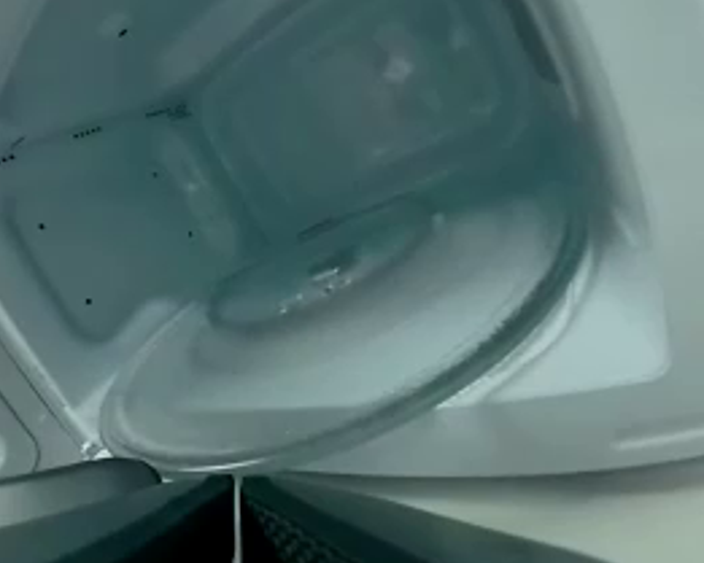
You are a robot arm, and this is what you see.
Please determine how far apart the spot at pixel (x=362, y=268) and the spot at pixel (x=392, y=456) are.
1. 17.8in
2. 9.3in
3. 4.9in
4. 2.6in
3

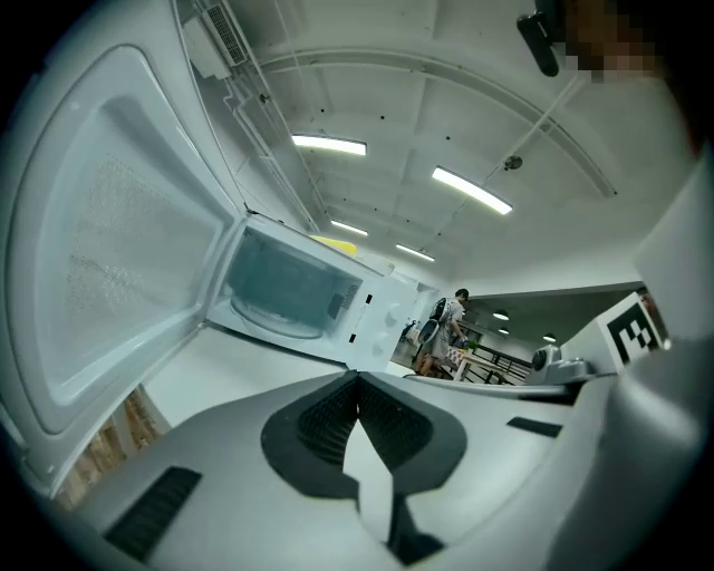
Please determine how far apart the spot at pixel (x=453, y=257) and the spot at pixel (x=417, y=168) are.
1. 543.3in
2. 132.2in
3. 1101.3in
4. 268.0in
2

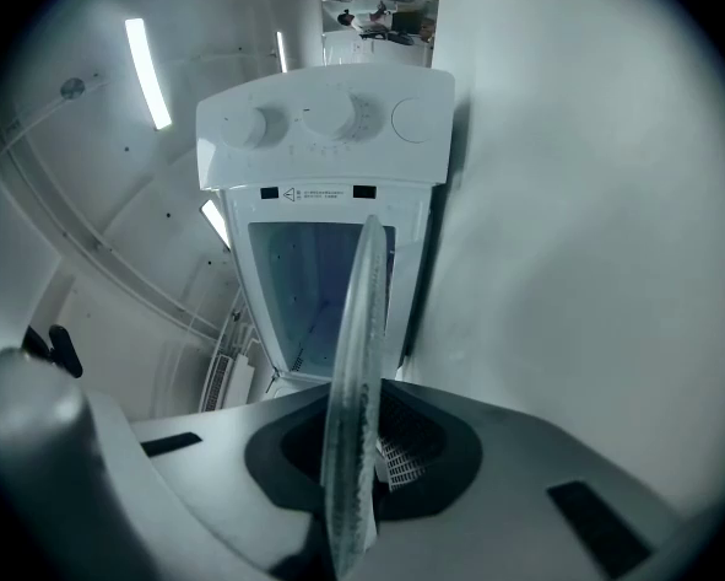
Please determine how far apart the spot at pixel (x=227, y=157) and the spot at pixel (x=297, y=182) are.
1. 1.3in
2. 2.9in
2

